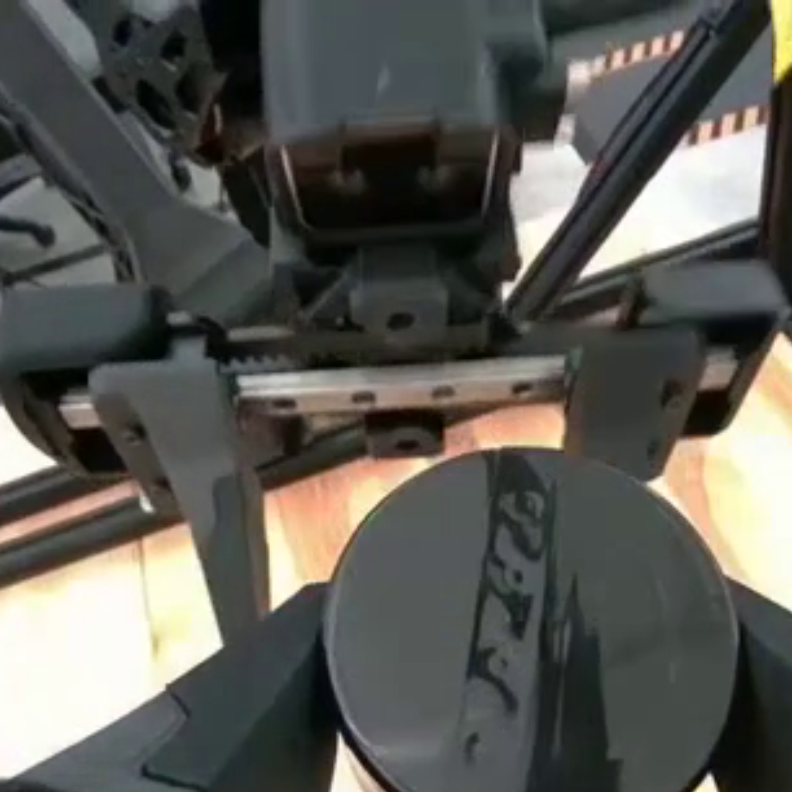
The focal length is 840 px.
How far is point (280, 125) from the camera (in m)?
0.158
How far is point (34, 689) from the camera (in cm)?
48.2
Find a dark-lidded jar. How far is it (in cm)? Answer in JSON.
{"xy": [531, 635], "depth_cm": 8.9}
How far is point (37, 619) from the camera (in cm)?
51.5
